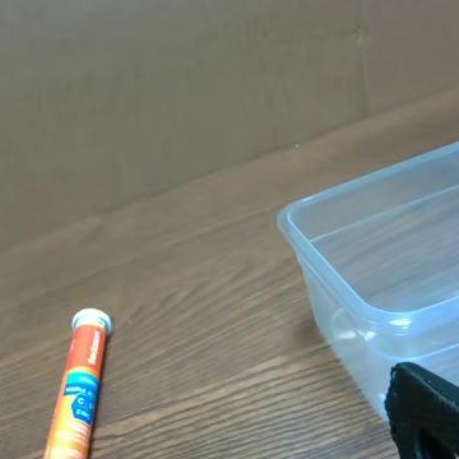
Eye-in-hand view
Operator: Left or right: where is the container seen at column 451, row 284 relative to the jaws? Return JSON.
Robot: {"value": "right"}
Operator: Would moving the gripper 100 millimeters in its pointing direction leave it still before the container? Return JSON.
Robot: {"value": true}
